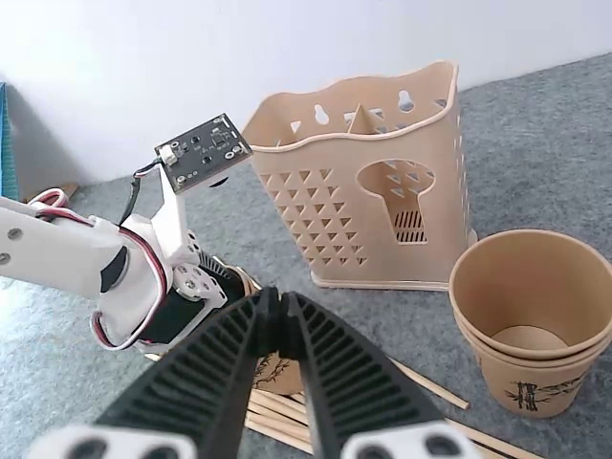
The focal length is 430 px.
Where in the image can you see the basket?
[373, 192]

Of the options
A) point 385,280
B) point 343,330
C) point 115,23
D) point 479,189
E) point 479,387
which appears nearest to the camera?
point 343,330

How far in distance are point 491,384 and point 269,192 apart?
7.64 inches

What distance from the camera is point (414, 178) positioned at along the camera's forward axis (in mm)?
360

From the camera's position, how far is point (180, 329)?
225 millimetres

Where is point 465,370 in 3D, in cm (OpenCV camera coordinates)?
(10.2, 9.6, 29.6)

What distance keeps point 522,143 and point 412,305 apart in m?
0.218

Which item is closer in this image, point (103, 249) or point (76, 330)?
point (103, 249)

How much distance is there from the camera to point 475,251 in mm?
240

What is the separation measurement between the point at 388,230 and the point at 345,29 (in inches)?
12.36

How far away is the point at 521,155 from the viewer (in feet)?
1.398

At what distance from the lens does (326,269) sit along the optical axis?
37.4 cm

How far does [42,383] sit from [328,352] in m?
0.439

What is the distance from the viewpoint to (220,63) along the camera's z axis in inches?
22.05

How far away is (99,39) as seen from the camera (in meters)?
0.554

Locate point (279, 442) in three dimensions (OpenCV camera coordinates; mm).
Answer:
(-25, 149, 303)

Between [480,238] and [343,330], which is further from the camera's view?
[480,238]

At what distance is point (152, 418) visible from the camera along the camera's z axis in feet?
0.260
